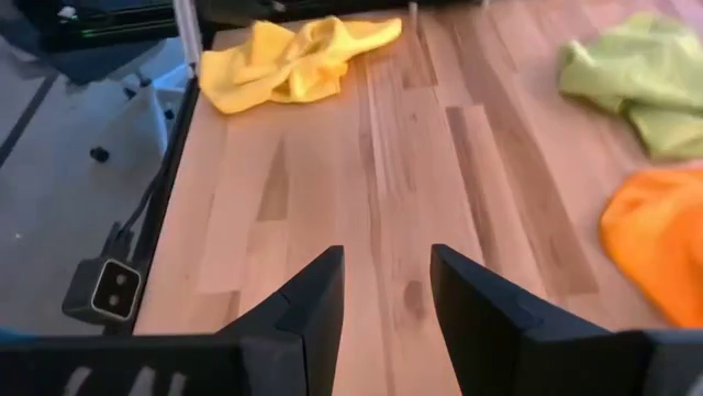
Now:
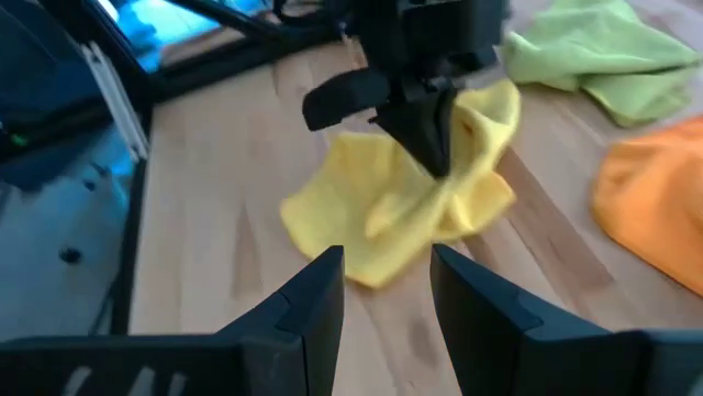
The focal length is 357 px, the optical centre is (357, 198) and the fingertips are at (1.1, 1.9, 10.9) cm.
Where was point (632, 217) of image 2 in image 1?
[633, 241]
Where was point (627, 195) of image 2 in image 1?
[635, 220]
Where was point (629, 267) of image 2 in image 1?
[617, 284]
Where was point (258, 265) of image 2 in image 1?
[286, 196]
